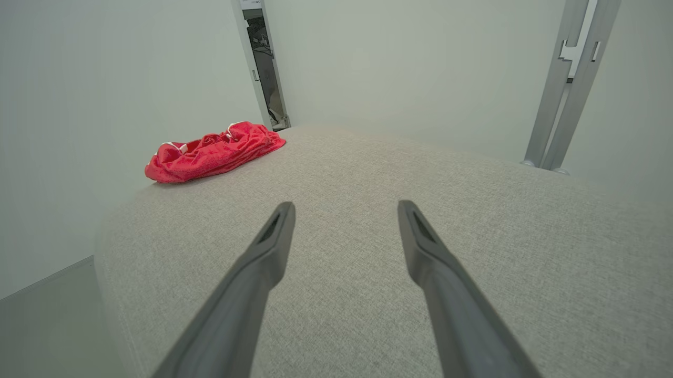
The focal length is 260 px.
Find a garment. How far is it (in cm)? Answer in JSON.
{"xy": [202, 158], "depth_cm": 42.5}
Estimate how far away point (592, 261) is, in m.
0.209
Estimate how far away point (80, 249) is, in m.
0.728
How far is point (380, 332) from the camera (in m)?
0.188
